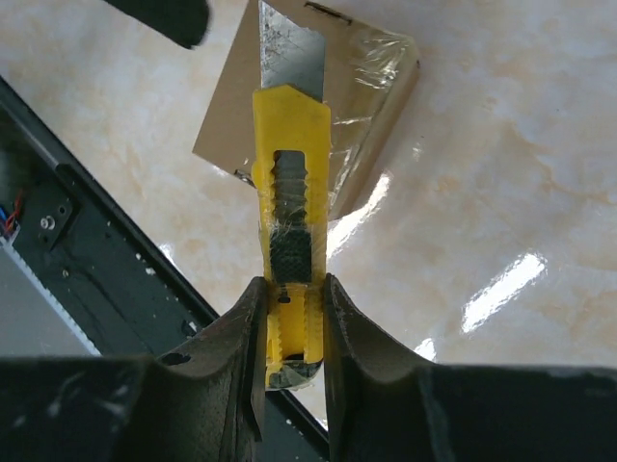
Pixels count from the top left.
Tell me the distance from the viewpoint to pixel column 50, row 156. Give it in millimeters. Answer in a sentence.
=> The estimated depth of pixel column 50, row 156 from the camera is 374 mm.
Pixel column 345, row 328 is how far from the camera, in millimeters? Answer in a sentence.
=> The distance between the lens and pixel column 345, row 328 is 94 mm.
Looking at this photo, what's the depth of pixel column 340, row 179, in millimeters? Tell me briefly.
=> The camera depth at pixel column 340, row 179 is 218 mm.
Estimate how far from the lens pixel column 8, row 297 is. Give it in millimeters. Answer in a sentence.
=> The picture puts pixel column 8, row 297 at a depth of 419 mm.
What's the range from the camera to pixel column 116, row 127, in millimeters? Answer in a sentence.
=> The camera is separated from pixel column 116, row 127 by 342 mm.
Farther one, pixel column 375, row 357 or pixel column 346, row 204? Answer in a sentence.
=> As for pixel column 375, row 357 and pixel column 346, row 204, the farther away is pixel column 346, row 204.
